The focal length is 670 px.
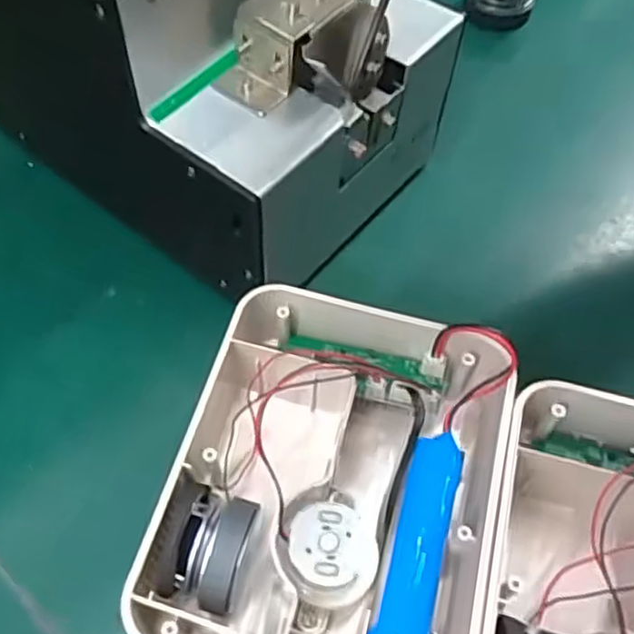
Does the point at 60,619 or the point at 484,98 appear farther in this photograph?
the point at 484,98

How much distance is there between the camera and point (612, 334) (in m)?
0.334

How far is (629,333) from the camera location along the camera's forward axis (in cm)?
33.1

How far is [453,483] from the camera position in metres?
0.228

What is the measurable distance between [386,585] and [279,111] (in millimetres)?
165

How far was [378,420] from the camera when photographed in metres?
0.256

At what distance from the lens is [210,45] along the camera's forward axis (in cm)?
25.4

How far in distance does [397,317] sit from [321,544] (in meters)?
0.084

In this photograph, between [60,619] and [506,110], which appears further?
[506,110]

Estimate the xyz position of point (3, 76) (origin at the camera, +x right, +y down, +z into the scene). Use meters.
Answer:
(-0.145, -0.111, 0.297)

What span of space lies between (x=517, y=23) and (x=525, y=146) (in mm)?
69

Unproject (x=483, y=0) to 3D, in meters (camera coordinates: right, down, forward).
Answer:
(0.091, -0.175, 0.380)

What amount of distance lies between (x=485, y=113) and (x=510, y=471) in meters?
0.252

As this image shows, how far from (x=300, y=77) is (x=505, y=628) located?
0.194 meters

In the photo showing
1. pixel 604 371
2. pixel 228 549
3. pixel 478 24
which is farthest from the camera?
pixel 478 24

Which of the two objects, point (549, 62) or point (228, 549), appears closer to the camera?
point (228, 549)

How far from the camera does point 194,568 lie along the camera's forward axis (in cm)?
20.3

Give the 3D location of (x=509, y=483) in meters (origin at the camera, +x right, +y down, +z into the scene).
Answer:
(0.062, 0.055, 0.224)

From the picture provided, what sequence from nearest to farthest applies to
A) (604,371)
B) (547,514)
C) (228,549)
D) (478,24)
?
(228,549)
(547,514)
(604,371)
(478,24)

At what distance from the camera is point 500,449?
227 millimetres

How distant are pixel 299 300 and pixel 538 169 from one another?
23.4 centimetres

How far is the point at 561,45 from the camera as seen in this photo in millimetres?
398

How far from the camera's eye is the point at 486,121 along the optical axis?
0.408 metres
